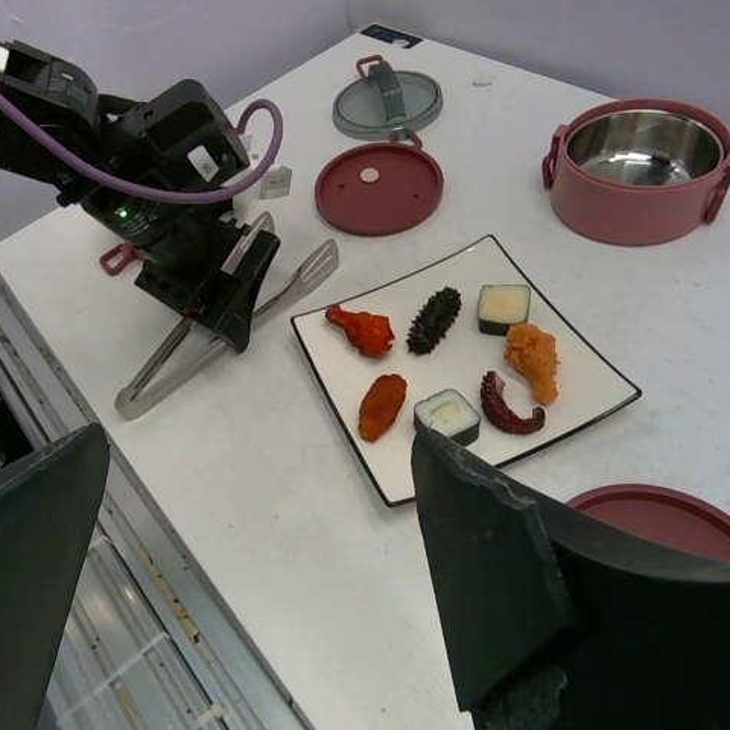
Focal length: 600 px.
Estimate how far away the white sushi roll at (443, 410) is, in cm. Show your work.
Physical size ≈ 4.7 cm
Edge pixels: (423, 400), (479, 428)
Size in pixels = √((479 - 423)² + (428 - 400)²) = 63 px
Distance from the camera = focal length · physical size / size in pixels = 600 · 4.7 / 63 = 44.8 cm
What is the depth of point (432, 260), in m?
0.608
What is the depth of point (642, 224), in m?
0.544
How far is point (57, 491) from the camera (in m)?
0.115
